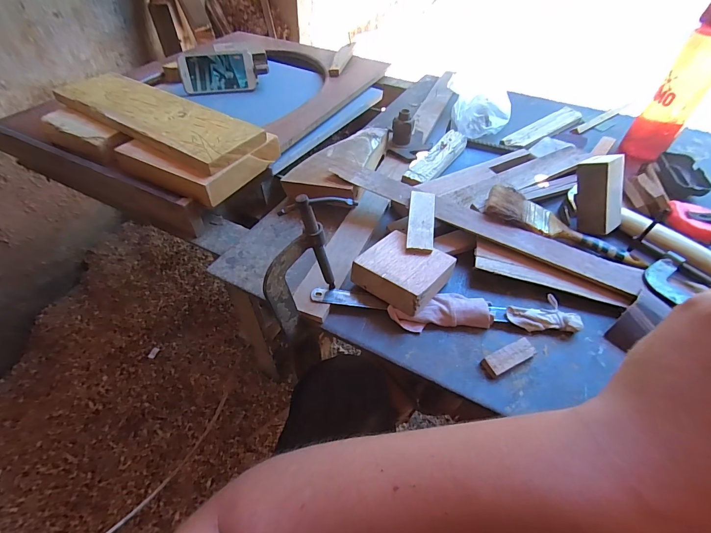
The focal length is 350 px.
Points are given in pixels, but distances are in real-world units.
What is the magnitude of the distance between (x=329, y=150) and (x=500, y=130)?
1.168 feet

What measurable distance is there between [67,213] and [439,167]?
1.026 meters

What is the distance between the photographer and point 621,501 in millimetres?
133

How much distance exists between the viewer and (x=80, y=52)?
0.866 meters

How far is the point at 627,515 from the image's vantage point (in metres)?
0.131

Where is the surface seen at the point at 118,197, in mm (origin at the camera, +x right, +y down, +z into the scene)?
(-363, -106, 532)

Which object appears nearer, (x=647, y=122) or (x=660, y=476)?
(x=660, y=476)

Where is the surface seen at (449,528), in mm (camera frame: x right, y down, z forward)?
(43, 120, 158)

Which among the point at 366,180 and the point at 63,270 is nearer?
the point at 366,180

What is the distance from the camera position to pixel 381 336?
0.388 m

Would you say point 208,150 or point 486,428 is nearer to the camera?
point 486,428

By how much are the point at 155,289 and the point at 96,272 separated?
195 millimetres

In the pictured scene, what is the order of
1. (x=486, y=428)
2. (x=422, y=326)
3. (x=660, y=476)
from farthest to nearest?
(x=422, y=326), (x=486, y=428), (x=660, y=476)

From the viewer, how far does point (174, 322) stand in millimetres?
1054

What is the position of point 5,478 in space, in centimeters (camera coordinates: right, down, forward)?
(-79.7, 48.3, 78.9)

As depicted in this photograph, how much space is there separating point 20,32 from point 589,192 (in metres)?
1.141

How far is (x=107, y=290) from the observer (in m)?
1.061

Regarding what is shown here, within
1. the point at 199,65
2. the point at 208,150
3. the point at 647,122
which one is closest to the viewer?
the point at 208,150

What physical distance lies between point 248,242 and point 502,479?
0.412 m

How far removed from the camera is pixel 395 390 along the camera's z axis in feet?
2.119

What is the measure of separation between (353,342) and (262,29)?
1.225 meters

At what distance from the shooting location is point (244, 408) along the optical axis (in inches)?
38.83

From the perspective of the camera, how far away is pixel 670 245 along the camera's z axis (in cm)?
45.7
